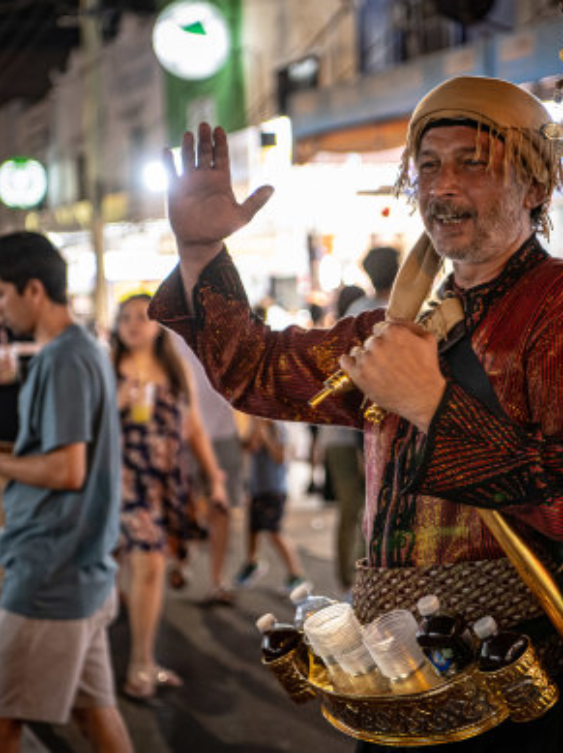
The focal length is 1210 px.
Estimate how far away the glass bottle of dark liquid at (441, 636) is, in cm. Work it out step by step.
Endpoints: (421, 597), (462, 670)
Real size ≈ 15.6 cm
Size in the image = √((462 - 421)² + (670 - 597)²) = 84 px
Distance from the camera = focal length × real size / size in the image = 1210 × 15.6 / 84 = 224.7 cm
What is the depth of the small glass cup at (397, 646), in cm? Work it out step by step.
Endpoints: (382, 614), (417, 693)
Real size ≈ 16.4 cm
Size in the image = √((417 - 382)² + (693 - 614)²) = 86 px
Distance from the camera = focal length × real size / size in the image = 1210 × 16.4 / 86 = 230.7 cm
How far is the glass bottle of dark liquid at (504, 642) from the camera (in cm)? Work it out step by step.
Endpoints: (477, 644), (529, 644)
Real size ≈ 9.6 cm
Size in the image = 529 - 477 = 52 px
Distance from the camera = focal length × real size / size in the image = 1210 × 9.6 / 52 = 223.4 cm
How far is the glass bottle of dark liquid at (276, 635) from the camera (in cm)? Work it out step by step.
Endpoints: (266, 613), (266, 663)
Real size ≈ 10.4 cm
Size in the image = 663 - 613 = 50 px
Distance from the camera = focal length × real size / size in the image = 1210 × 10.4 / 50 = 251.7 cm
